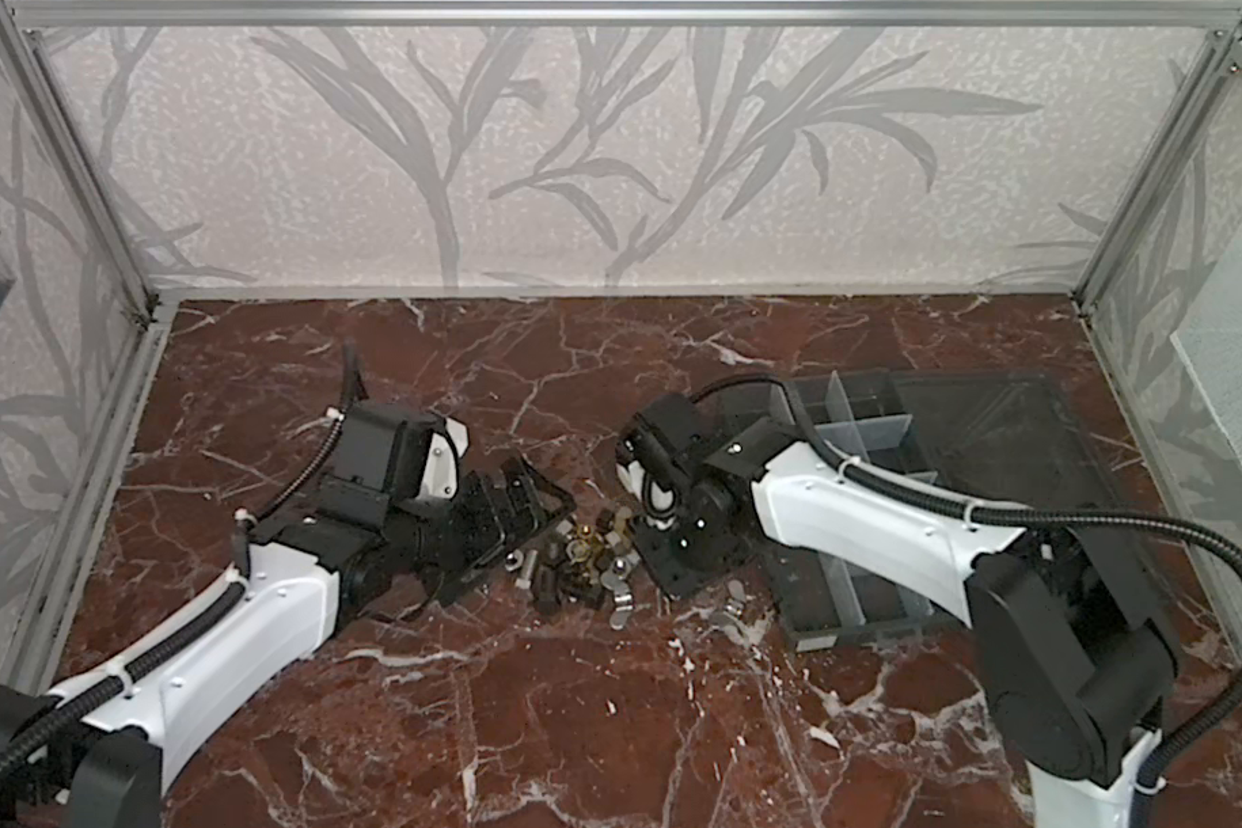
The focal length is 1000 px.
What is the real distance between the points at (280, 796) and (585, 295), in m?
0.663
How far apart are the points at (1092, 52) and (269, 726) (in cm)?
105.2
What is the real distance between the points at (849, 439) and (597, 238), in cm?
39.2
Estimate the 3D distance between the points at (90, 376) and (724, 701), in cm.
81.8
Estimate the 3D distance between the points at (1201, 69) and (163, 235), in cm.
116.4
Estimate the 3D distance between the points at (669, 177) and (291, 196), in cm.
44.3
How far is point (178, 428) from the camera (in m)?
1.113
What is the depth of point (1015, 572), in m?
0.519
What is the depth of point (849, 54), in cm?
103.9
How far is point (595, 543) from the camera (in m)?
1.004
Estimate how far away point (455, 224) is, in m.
1.208
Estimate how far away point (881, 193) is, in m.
1.181
